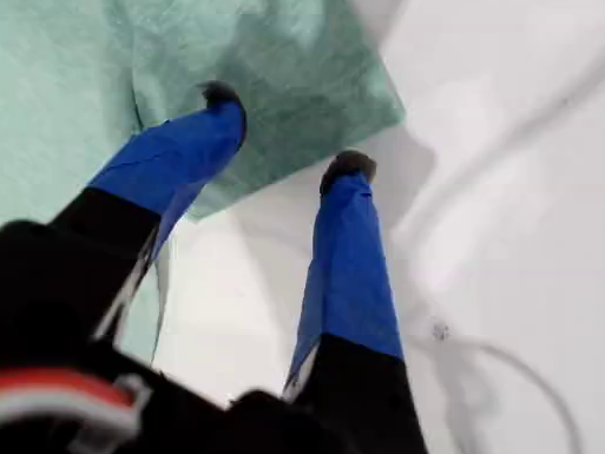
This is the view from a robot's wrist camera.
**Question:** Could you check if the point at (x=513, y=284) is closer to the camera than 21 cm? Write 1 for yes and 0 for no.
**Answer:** 1

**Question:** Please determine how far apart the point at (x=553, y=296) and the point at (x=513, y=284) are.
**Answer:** 1.1 cm

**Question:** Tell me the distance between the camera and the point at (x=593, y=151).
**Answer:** 13.9 cm

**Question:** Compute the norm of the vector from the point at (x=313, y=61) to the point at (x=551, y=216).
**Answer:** 7.8 cm

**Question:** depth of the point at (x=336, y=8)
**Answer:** 15.8 cm

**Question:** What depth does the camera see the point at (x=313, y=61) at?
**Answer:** 16.6 cm

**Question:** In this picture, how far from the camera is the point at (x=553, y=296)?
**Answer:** 15.9 cm

